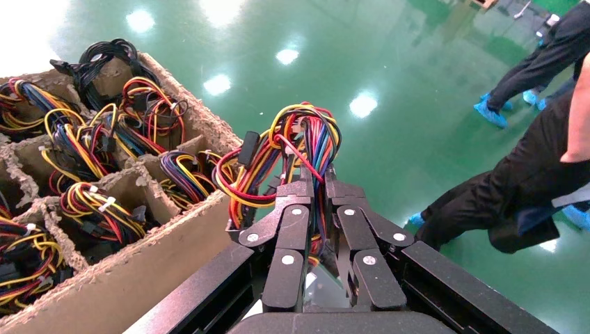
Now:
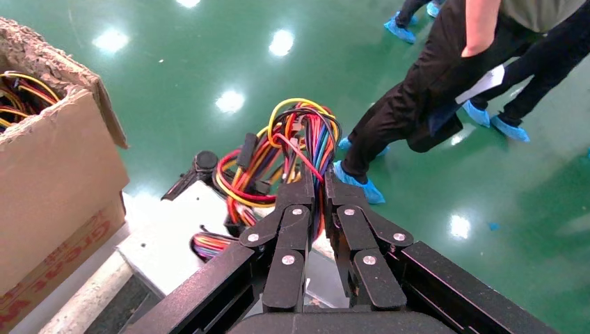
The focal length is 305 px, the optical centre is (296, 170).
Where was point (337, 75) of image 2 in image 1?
[418, 148]
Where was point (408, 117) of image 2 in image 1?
[492, 208]
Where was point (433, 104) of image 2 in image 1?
[523, 202]
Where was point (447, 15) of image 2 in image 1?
[548, 117]
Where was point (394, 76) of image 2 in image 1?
[479, 158]
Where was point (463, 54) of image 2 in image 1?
[562, 159]
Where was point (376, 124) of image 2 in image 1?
[455, 209]
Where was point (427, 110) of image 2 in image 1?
[515, 206]
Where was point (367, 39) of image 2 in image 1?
[454, 116]
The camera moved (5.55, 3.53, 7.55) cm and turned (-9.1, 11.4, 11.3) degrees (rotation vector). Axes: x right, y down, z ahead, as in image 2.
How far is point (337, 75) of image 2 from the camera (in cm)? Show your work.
In image 1: (418, 148)
Lens distortion: small
Corrected for the turn = (418, 148) rotated by (9.1, -11.4, -11.3) degrees = (344, 84)
Disparity in y = 84 − 75 = 9 px, too small to triangulate
Estimated depth ≈ 192.5 cm
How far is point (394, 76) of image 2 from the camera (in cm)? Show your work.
In image 1: (479, 158)
Lens distortion: small
Corrected for the turn = (479, 158) rotated by (9.1, -11.4, -11.3) degrees = (398, 84)
Disparity in y = 84 − 76 = 8 px, too small to triangulate
Estimated depth ≈ 213.3 cm
